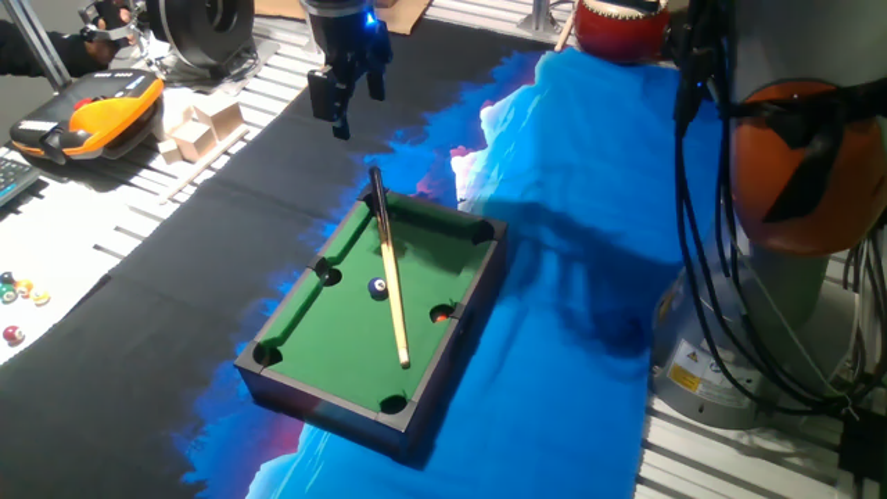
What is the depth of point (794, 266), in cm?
51.1
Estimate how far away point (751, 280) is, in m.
0.65
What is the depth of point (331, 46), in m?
0.71
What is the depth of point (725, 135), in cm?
52.2
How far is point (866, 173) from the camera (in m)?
0.46
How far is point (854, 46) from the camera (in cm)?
43.4
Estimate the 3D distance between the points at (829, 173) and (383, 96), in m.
0.55
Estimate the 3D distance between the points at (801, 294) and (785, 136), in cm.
23.7
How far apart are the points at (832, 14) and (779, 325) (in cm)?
32.6
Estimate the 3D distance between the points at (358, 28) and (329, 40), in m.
0.04
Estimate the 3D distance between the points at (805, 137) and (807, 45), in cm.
6.5
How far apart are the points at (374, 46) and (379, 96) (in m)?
0.07
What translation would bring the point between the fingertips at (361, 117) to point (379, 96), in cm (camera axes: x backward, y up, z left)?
-2.0, 3.2, -2.1
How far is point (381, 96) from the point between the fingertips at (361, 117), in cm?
4.4
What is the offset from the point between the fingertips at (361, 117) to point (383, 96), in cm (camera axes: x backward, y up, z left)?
-1.6, 3.1, -2.7
